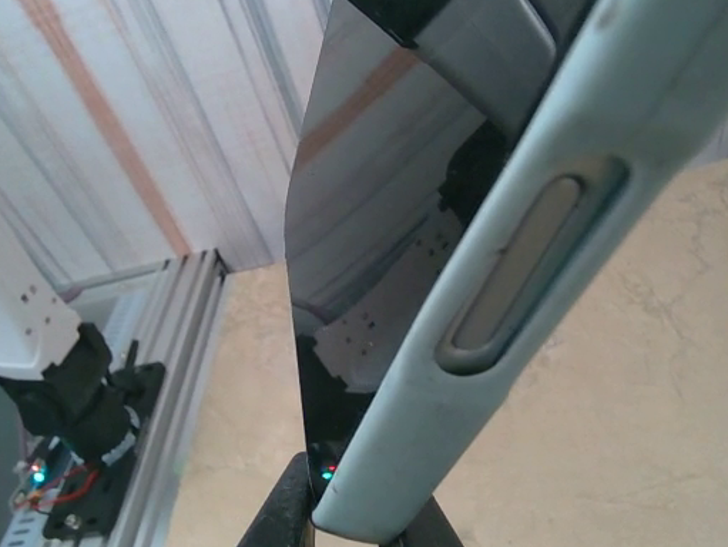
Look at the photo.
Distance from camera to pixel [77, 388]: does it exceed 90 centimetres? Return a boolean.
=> False
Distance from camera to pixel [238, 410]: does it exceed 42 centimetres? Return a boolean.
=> True
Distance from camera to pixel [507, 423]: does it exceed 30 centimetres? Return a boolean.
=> True
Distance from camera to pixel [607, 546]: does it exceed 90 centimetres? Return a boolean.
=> False
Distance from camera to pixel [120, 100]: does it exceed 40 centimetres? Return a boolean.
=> True
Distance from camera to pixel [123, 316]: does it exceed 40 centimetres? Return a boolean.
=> True
